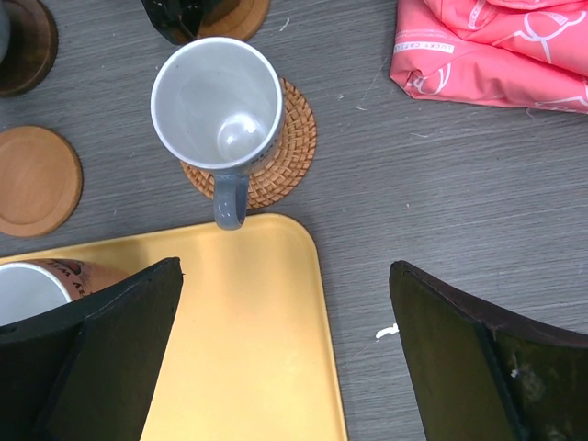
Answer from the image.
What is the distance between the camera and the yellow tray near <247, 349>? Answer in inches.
10.7 inches.
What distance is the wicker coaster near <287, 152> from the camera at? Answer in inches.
10.7 inches.
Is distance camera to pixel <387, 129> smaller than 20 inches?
Yes.
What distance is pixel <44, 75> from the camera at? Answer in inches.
11.4 inches.
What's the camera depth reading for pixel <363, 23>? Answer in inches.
10.8 inches.
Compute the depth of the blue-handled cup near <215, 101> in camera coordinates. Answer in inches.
9.5 inches.
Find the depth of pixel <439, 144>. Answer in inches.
10.5 inches.
